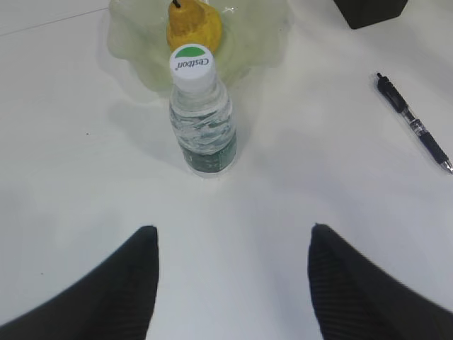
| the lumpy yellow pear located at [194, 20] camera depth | 16 inches. |
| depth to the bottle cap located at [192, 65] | 9 inches. |
